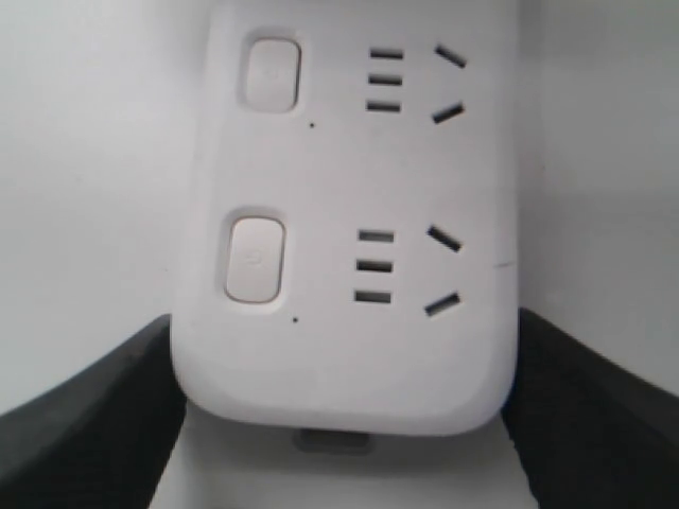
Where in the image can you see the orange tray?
Orange tray not found
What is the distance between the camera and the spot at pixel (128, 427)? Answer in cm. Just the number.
7.8
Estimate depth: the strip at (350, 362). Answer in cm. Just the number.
9.8
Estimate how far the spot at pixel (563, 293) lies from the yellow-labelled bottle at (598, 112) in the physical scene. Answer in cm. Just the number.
No yellow-labelled bottle visible
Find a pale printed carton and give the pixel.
Not found
